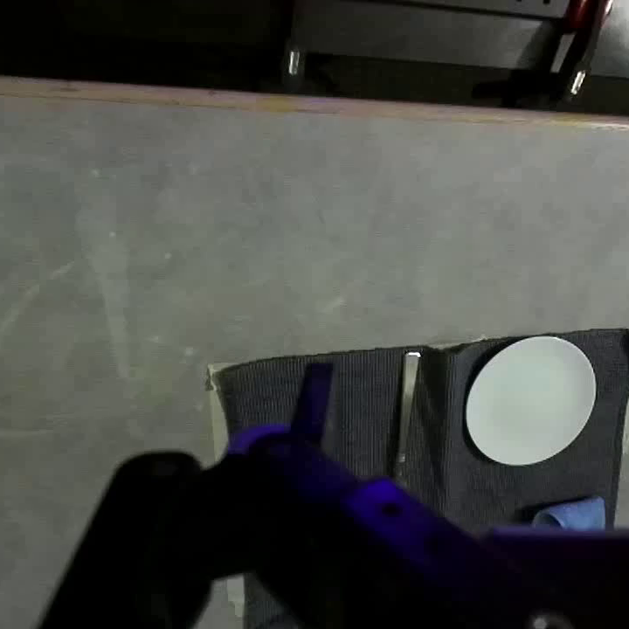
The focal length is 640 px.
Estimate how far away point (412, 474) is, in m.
0.643
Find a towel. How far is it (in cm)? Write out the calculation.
Location: (578, 514)
Edge pixels: (535, 513), (604, 513)
Apparent size = 604 - 535 = 69 px
Real size: about 7.7 cm
Depth = focal length * real size / apparent size = 640 * 7.7 / 69 = 71.4 cm
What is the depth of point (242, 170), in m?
0.512
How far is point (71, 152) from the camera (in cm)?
47.5
